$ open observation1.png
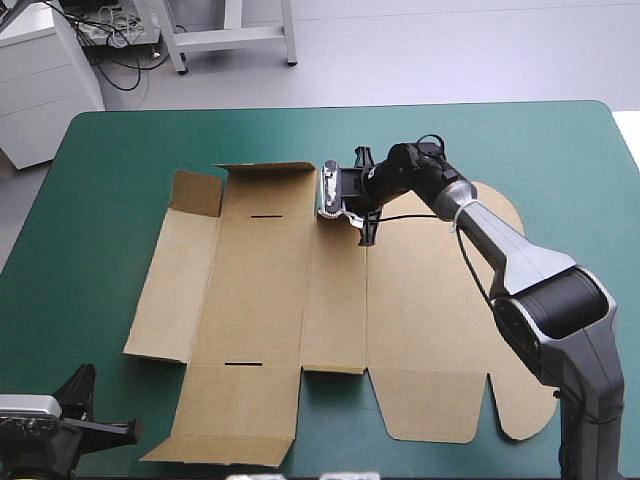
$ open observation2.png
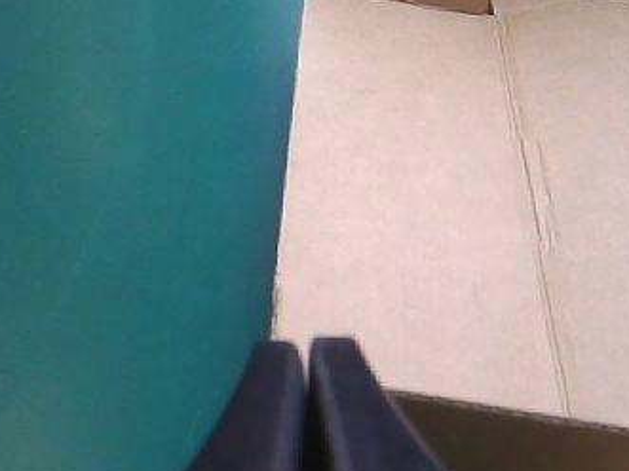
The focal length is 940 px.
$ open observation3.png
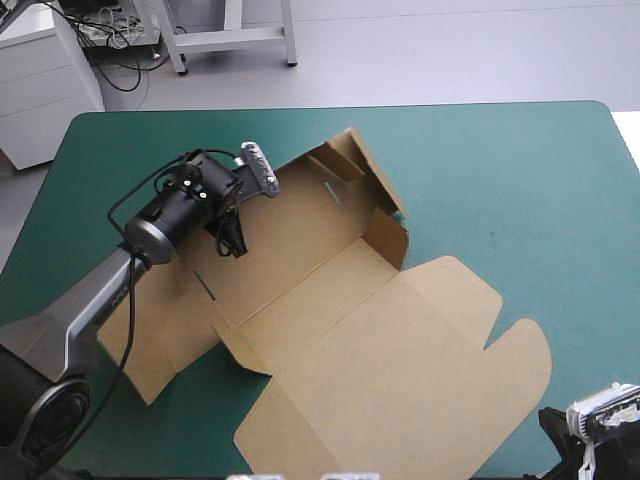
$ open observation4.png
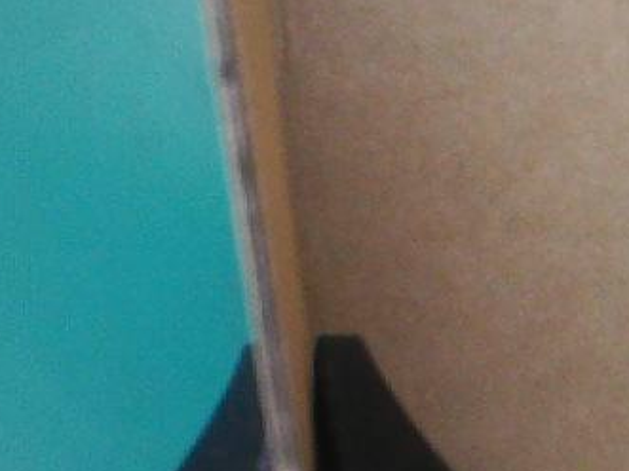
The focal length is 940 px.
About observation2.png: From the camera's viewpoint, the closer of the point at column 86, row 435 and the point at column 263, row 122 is the point at column 86, row 435.
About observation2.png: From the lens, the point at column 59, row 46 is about 50.6 cm away.
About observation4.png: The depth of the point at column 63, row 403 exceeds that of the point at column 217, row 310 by 5.6 cm.
